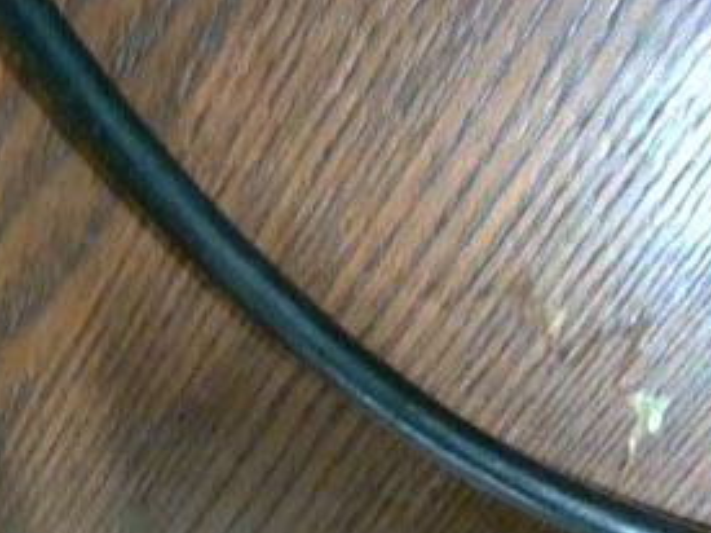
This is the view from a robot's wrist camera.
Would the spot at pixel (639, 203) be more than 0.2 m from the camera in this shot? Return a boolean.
false
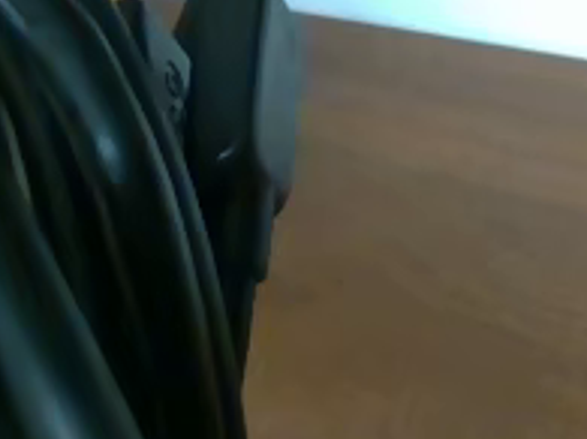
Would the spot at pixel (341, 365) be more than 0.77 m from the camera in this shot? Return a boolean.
false
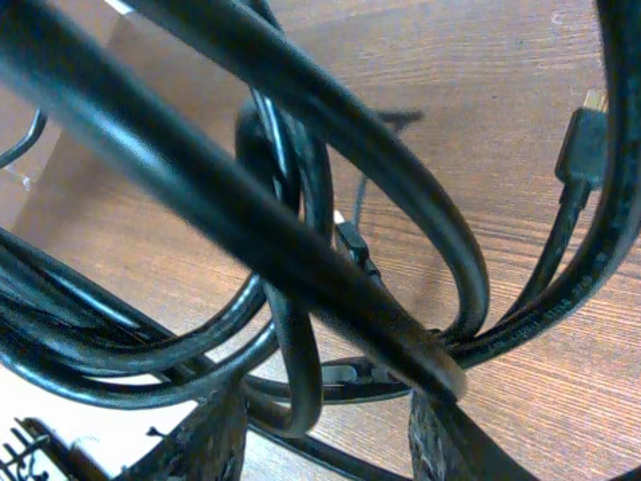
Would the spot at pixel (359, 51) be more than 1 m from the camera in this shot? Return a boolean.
false
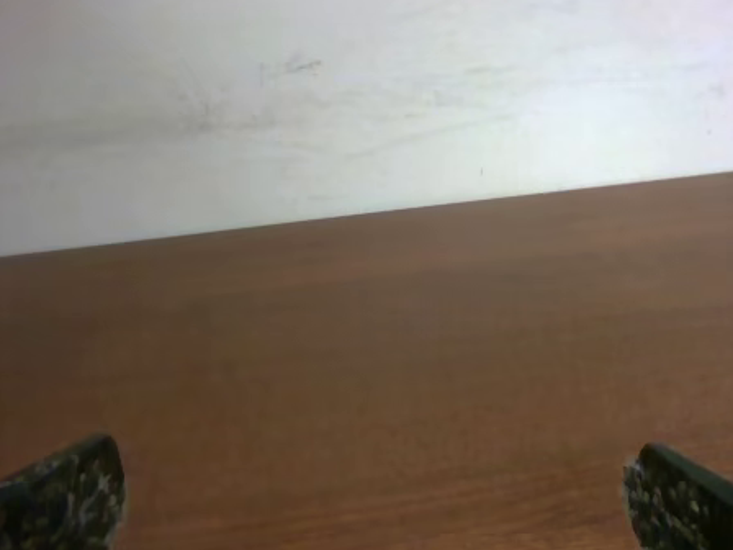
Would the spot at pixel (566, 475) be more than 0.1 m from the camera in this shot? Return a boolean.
true
